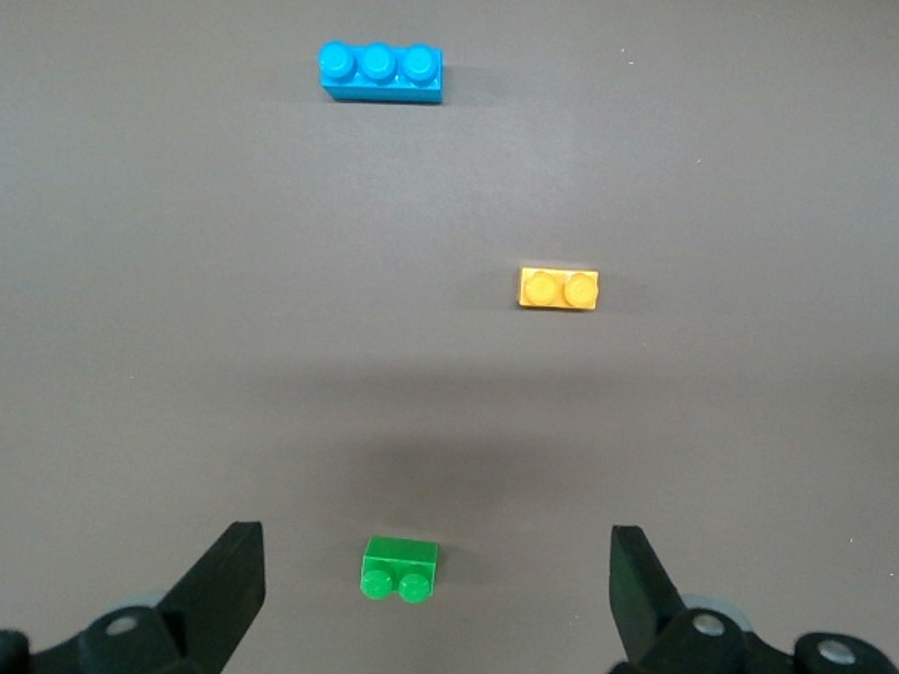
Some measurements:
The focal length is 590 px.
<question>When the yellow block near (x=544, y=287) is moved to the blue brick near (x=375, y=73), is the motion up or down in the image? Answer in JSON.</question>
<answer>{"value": "up"}</answer>
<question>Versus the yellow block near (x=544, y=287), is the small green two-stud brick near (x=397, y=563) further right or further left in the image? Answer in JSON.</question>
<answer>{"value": "left"}</answer>
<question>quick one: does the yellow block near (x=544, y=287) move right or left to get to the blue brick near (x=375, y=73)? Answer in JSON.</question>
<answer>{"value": "left"}</answer>
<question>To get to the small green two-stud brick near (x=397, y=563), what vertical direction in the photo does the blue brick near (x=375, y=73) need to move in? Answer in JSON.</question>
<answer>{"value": "down"}</answer>
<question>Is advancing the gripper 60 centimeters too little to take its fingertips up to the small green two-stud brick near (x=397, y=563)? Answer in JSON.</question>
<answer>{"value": false}</answer>
